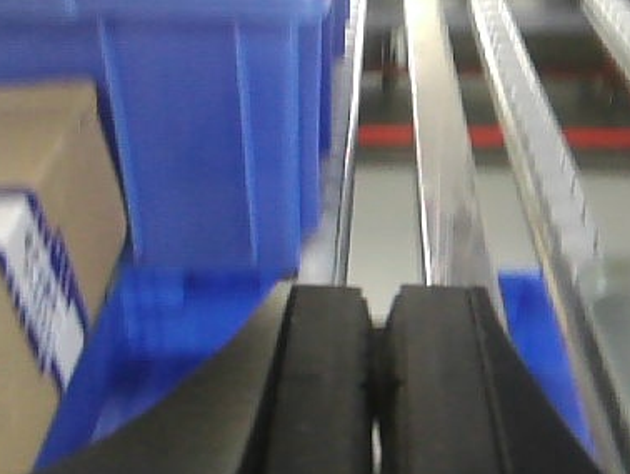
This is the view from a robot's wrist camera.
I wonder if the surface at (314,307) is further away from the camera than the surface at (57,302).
no
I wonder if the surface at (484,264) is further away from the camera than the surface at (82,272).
yes
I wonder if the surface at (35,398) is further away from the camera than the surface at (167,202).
no
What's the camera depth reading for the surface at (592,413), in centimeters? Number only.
40.3
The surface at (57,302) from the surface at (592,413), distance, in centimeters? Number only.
25.4
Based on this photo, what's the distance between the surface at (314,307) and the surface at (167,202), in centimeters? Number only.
34.8
